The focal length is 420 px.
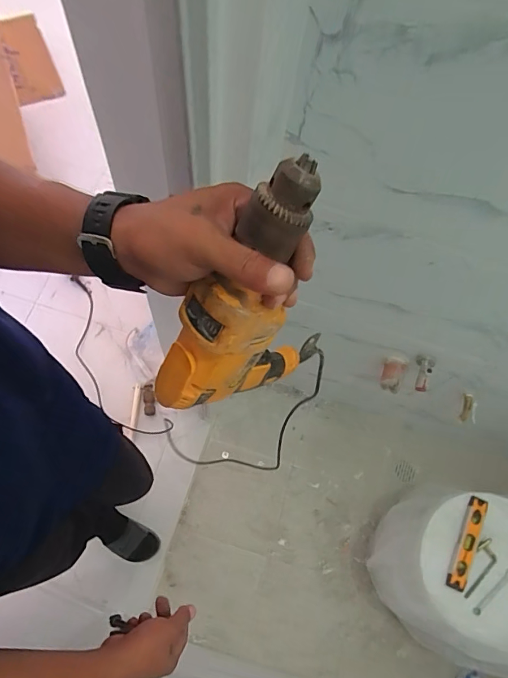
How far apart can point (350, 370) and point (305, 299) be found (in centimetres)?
35.1

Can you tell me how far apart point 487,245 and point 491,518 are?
666 mm

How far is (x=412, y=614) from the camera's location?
94.6 centimetres

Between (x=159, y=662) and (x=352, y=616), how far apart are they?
3.007ft

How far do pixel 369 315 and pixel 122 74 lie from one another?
2.233 ft

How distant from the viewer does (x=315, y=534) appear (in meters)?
1.272

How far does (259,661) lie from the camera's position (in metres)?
1.069

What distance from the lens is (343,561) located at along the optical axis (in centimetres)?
123.0

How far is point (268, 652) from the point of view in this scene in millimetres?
1084

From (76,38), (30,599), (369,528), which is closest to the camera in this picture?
(76,38)

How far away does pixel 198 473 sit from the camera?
132.1 centimetres

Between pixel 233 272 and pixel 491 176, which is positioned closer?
pixel 233 272

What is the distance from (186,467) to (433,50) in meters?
1.174

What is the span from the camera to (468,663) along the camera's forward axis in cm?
92.6

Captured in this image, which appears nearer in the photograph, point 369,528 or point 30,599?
point 30,599

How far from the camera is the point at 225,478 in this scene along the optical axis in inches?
52.12

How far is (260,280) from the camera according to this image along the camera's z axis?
263mm

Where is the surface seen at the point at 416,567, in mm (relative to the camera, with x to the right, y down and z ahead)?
(383, 543, 918)

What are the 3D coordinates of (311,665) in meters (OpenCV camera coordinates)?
(0.163, 0.924, 1.062)

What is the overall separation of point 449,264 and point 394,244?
0.101 metres

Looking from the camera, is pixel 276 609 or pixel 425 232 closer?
pixel 425 232

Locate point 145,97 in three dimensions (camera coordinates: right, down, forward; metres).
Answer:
(-0.098, -0.214, 0.418)

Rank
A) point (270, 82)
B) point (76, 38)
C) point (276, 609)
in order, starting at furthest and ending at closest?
point (276, 609) > point (270, 82) > point (76, 38)
